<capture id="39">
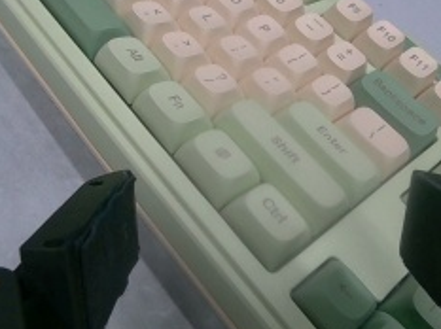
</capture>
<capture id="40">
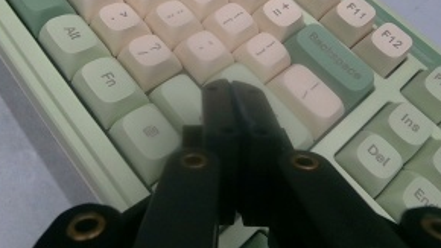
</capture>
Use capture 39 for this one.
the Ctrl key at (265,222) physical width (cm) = 2.1
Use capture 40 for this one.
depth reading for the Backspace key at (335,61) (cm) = 12.8
